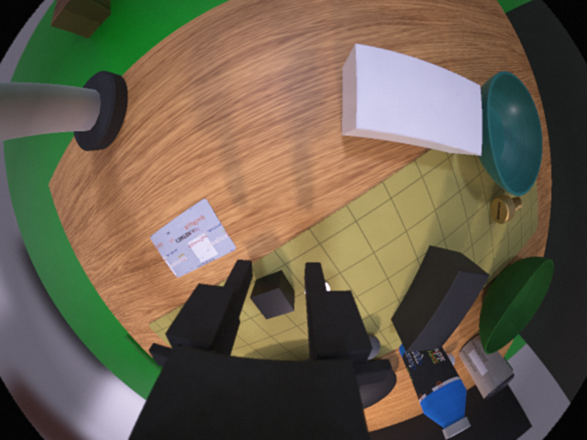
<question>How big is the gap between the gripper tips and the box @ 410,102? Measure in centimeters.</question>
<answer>roughly 14.7 centimeters</answer>
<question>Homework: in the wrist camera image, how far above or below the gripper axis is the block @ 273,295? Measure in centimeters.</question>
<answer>down 2.7 centimeters</answer>
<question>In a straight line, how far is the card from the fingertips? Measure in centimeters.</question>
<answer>roughly 9.2 centimeters</answer>
